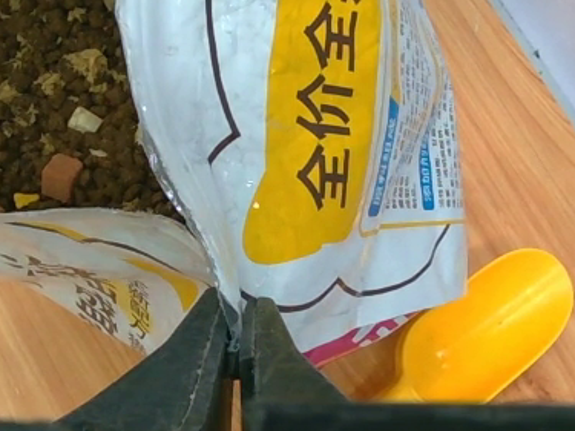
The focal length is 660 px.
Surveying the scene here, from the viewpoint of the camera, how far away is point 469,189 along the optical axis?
451mm

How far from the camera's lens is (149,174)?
26.4 centimetres

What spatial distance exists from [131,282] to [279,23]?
74 mm

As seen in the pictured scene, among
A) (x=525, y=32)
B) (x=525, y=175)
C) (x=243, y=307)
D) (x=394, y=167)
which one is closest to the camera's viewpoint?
(x=243, y=307)

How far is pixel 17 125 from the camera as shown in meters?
0.26

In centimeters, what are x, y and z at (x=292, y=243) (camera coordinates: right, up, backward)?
(0.1, -0.6, -14.5)

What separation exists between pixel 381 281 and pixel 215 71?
89mm

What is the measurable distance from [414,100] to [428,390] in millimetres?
217

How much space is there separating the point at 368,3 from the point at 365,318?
86 millimetres

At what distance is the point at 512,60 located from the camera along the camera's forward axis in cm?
49.7

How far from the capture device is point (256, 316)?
12.4 cm

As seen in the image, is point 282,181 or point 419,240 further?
point 419,240

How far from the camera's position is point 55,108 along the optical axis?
0.857ft

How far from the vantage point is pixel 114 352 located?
35.7 cm

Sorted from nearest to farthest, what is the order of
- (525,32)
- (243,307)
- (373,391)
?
(243,307), (373,391), (525,32)

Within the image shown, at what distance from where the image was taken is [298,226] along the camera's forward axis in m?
0.15

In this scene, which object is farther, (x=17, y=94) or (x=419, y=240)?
(x=17, y=94)

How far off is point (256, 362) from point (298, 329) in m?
0.05

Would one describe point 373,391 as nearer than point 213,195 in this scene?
No

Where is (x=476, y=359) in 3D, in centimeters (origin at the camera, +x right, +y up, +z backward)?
(10.5, -8.0, -36.8)

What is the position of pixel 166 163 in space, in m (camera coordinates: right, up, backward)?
(-0.024, 0.010, -0.130)

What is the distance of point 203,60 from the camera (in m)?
0.14
